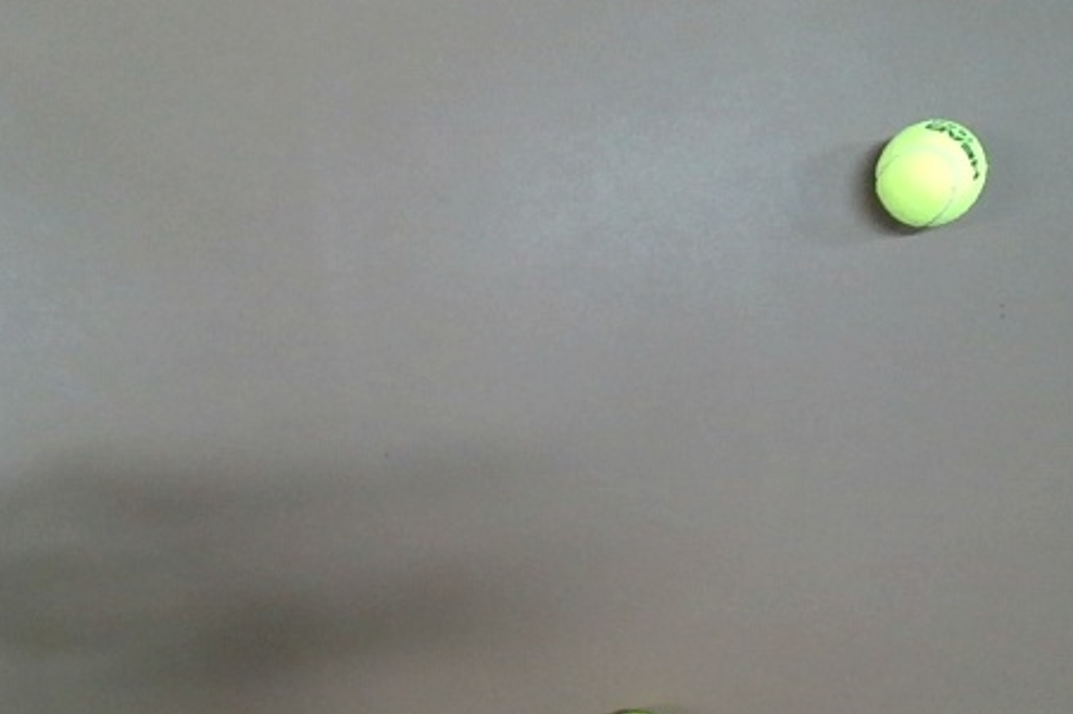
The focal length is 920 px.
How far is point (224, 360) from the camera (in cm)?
66.3
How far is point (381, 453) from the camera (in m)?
0.673
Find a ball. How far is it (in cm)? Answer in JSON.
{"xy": [931, 167], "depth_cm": 57.7}
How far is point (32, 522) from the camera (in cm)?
68.7
